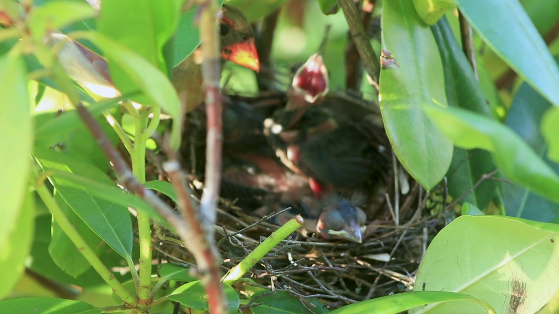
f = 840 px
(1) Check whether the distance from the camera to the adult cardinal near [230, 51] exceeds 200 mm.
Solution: yes
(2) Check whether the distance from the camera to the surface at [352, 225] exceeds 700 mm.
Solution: no
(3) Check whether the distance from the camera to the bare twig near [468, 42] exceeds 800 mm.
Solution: no
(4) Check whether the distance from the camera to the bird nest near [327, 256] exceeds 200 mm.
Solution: yes
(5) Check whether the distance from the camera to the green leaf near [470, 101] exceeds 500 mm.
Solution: no
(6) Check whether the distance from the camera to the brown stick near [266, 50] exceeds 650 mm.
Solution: no
